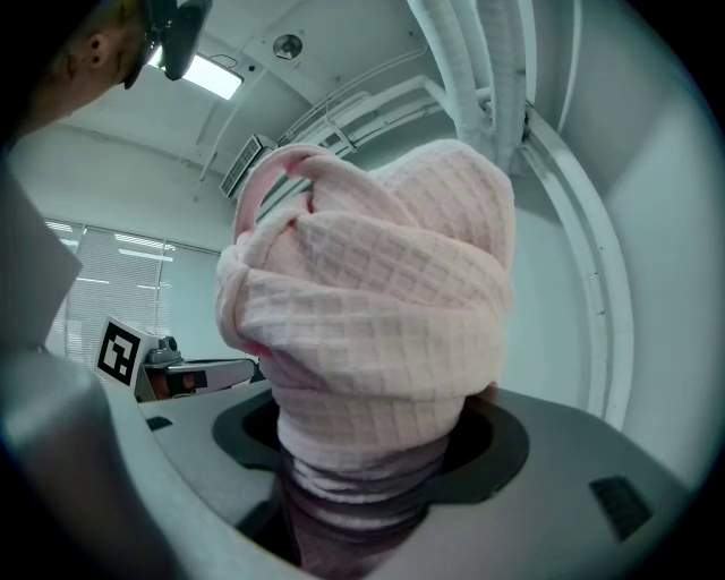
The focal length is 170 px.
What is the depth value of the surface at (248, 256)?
The distance from the camera to the surface at (248, 256) is 0.061 m.
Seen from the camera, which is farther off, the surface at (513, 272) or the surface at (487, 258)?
For the surface at (513, 272) versus the surface at (487, 258), the deeper object is the surface at (513, 272).
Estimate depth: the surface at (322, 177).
Seen from the camera, the surface at (322, 177) lies at a depth of 0.072 m.
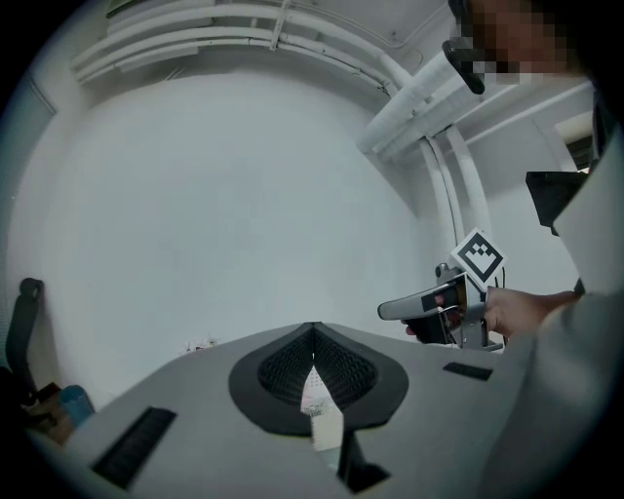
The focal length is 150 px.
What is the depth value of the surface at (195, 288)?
The distance from the camera to the surface at (195, 288) is 0.447 m.
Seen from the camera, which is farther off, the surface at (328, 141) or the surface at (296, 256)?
For the surface at (328, 141) versus the surface at (296, 256), the deeper object is the surface at (328, 141).
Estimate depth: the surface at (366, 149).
Seen from the camera, the surface at (366, 149) lies at a depth of 0.819 m.
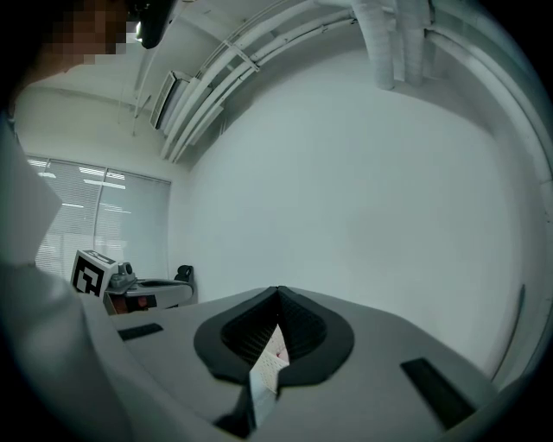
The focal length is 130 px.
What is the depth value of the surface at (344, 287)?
The distance from the camera to the surface at (344, 287) is 0.474 m.
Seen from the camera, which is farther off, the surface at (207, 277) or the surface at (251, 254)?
For the surface at (207, 277) versus the surface at (251, 254), the deeper object is the surface at (207, 277).
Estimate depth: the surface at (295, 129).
Seen from the camera, the surface at (295, 129) lies at a depth of 0.696 m.
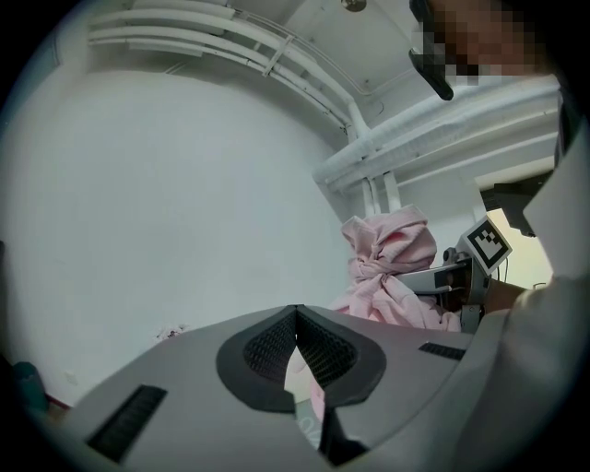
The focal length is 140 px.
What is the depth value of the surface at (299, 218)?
The distance from the camera to the surface at (299, 218) is 0.925 m.
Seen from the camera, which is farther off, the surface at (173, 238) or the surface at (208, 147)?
For the surface at (173, 238) versus the surface at (208, 147), the deeper object is the surface at (208, 147).
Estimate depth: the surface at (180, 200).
Seen from the camera, the surface at (180, 200) lies at a depth of 0.528 m.
